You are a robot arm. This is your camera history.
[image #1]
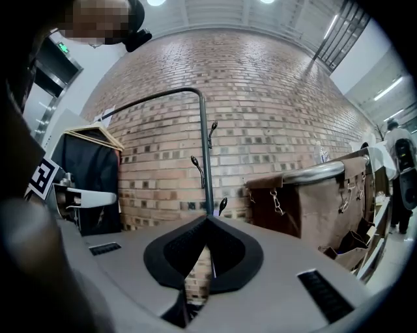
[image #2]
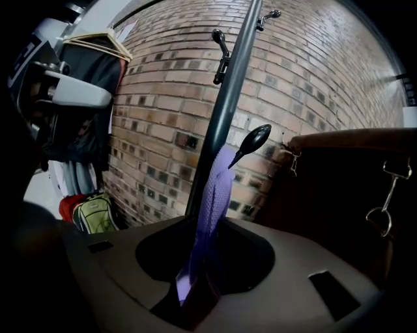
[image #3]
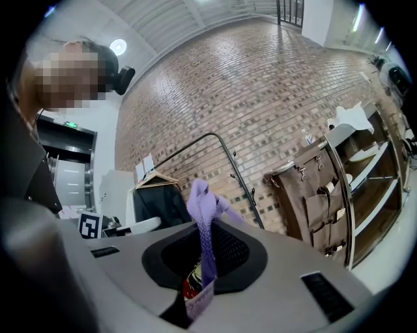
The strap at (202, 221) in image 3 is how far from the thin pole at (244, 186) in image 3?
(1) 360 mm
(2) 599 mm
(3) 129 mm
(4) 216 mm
(2)

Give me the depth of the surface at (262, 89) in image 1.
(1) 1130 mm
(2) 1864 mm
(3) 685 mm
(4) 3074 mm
(3)

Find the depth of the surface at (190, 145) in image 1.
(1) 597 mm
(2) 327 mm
(1)

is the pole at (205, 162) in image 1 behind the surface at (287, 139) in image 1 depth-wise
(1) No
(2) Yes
(1)

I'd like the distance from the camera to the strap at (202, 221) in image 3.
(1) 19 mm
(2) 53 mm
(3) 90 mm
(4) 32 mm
(3)

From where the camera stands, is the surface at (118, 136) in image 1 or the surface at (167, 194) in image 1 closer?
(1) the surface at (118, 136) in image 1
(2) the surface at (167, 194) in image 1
(2)

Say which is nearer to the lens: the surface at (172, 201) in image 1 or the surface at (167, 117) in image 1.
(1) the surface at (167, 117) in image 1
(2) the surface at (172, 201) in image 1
(2)

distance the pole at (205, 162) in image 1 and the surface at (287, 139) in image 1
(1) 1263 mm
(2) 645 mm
(2)

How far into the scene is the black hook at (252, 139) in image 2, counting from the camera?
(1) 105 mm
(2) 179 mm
(1)

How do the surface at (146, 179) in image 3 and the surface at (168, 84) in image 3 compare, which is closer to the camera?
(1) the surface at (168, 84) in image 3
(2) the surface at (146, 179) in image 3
(2)

